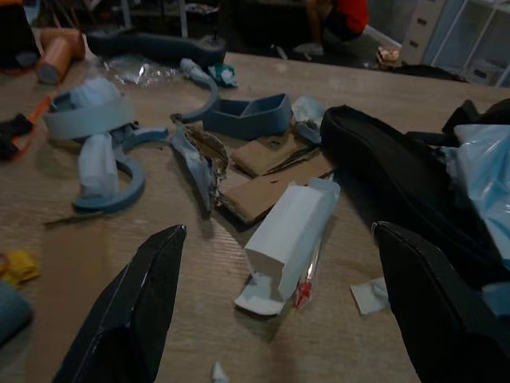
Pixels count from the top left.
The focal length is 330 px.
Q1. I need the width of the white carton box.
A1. I'd put it at 39 millimetres.

